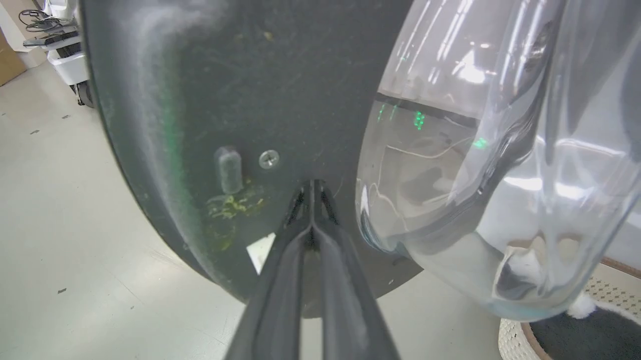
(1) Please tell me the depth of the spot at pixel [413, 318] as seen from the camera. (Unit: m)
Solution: 0.512 m
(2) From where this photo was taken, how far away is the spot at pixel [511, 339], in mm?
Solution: 413 mm
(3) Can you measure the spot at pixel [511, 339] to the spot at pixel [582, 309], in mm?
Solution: 123 mm
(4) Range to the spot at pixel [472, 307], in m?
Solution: 0.510 m
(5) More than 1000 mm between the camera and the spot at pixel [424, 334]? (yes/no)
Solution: no
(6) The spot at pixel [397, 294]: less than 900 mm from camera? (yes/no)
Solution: yes
